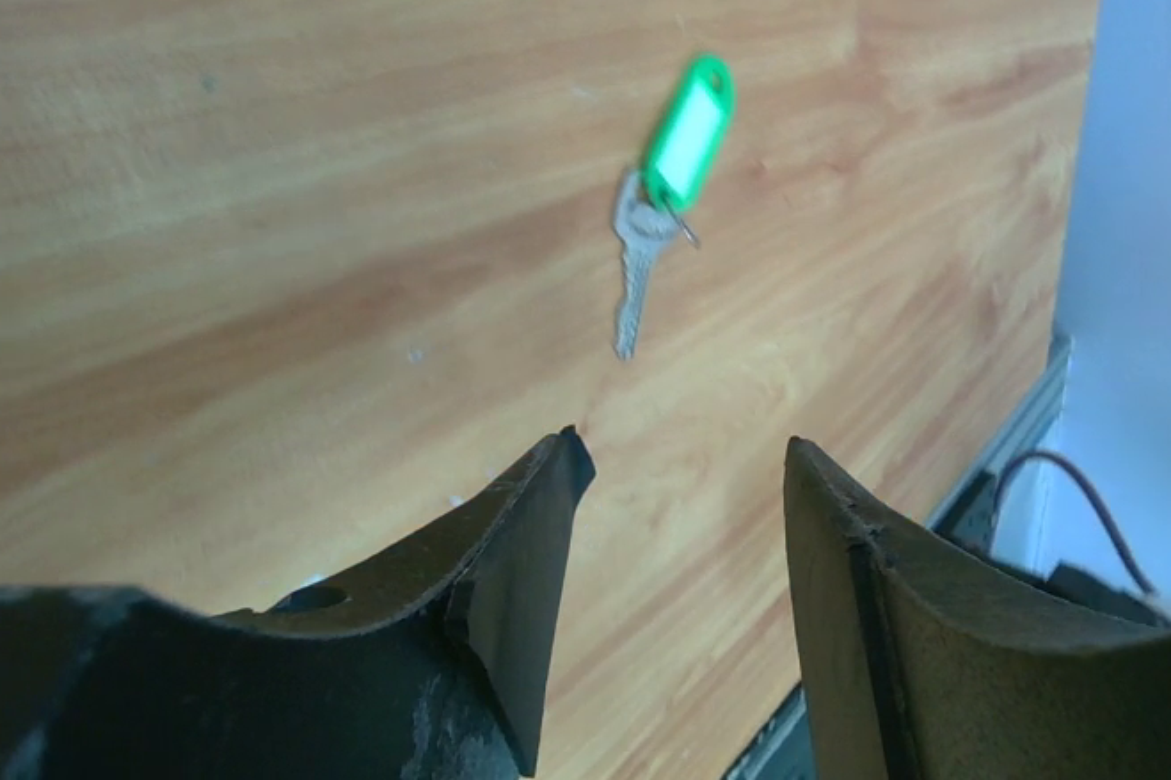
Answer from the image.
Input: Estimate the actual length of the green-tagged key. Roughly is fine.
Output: 5 cm
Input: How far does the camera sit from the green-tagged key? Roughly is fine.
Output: 21 cm
